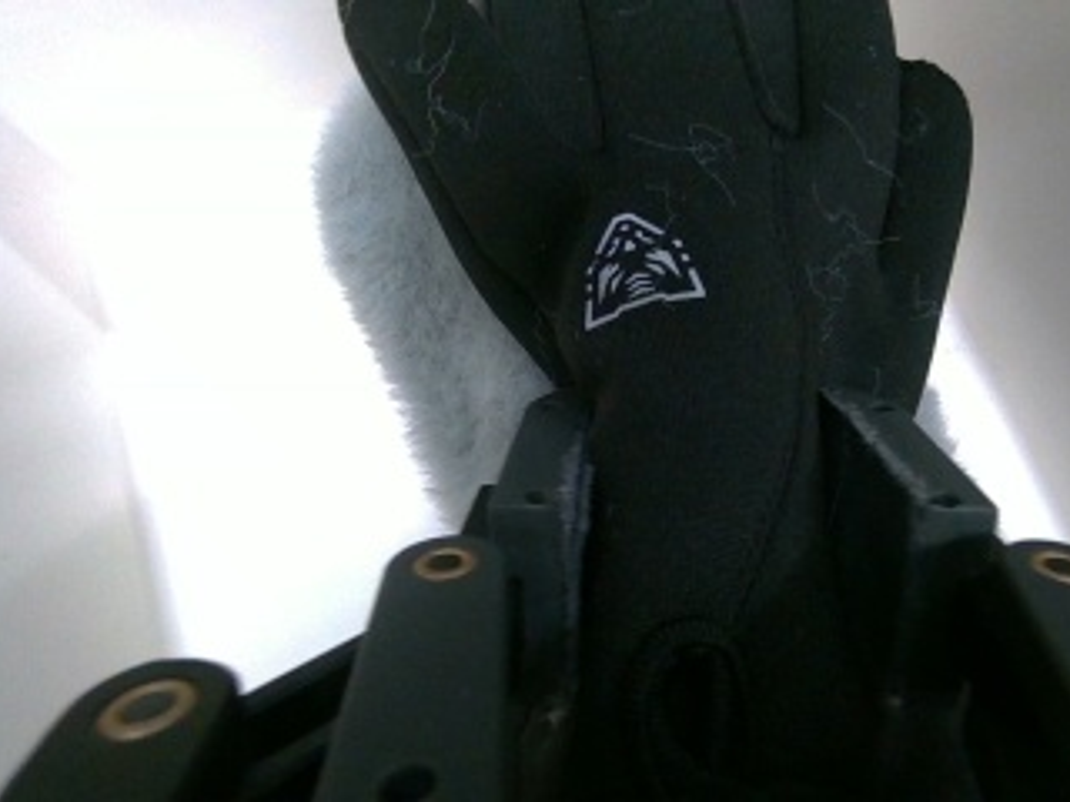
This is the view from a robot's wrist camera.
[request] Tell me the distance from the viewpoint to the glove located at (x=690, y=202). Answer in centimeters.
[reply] 10.9 centimeters
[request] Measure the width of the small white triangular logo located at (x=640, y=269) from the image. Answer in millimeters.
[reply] 15 millimeters
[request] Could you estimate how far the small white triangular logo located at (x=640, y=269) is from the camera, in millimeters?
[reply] 104 millimeters
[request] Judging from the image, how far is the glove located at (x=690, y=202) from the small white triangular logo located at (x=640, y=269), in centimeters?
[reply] 1.4 centimeters
